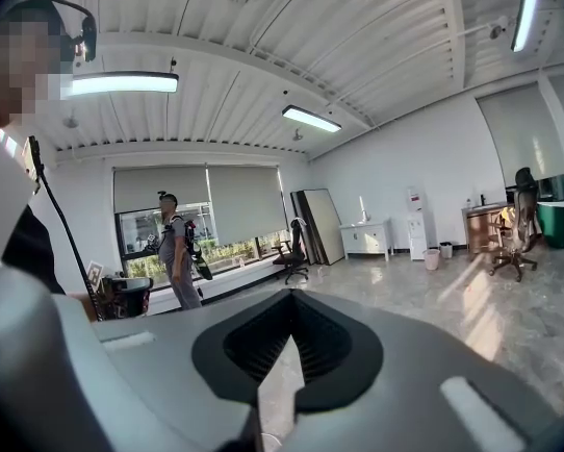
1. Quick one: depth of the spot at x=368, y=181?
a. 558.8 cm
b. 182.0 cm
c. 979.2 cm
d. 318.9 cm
d. 318.9 cm
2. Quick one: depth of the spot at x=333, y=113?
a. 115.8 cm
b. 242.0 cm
b. 242.0 cm
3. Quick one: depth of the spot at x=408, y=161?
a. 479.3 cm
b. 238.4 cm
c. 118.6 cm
b. 238.4 cm
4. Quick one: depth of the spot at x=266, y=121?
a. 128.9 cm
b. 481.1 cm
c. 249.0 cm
c. 249.0 cm
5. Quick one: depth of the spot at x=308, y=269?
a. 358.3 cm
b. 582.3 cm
a. 358.3 cm
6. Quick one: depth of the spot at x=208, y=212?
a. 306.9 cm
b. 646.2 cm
a. 306.9 cm
